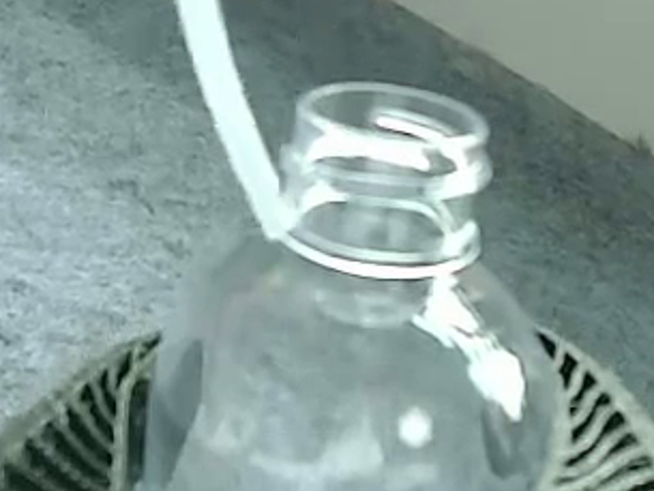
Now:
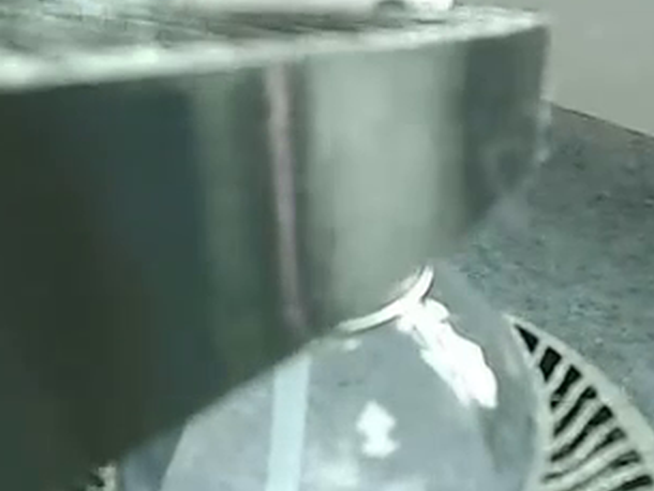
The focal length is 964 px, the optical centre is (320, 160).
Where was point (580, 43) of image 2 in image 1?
[548, 13]
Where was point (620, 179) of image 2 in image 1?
[555, 154]
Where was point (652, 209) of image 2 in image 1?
[580, 189]
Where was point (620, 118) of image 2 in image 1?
[567, 96]
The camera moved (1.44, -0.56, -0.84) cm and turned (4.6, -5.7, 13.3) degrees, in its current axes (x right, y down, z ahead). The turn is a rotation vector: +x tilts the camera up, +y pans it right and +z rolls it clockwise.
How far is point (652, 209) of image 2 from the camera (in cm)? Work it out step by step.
Match in image 1: (580, 189)
Lens distortion: small
Corrected for the turn = (580, 189) rotated by (-4.6, 5.7, -13.3) degrees = (695, 194)
Shift in x = 695 - 652 = 43 px
Pixels from centre = 695 - 320 = 375 px
Depth = (focal length · move right - pixels from centre · move ahead) / shift = (964 · 1.44 - 375 · (-0.84)) / 43 = (1388.16 - (-315)) / 43 = 1703.16 / 43 = 39.6 cm
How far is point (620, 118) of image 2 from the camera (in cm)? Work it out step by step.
Match in image 1: (567, 96)
Lens distortion: small
Corrected for the turn = (567, 96) rotated by (-4.6, 5.7, -13.3) degrees = (657, 104)
Shift in x = 657 - 620 = 37 px
Pixels from centre = 657 - 320 = 337 px
Depth = (focal length · move right - pixels from centre · move ahead) / shift = (964 · 1.44 - 337 · (-0.84)) / 37 = (1388.16 - (-283.08)) / 37 = 1671.24 / 37 = 45.2 cm
